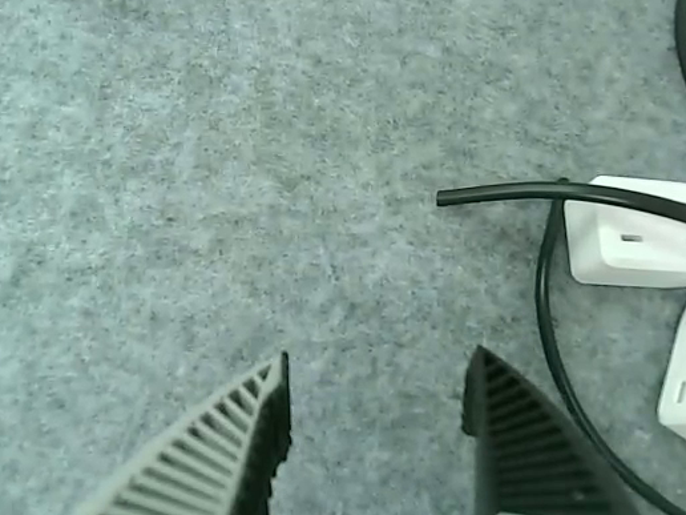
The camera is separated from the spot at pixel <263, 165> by 0.162 m.
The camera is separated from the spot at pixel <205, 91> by 0.164 m.
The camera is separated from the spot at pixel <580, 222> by 0.159 m.
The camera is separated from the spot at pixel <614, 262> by 0.155 m.
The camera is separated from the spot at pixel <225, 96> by 0.164 m.
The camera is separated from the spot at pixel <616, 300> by 0.167 m.
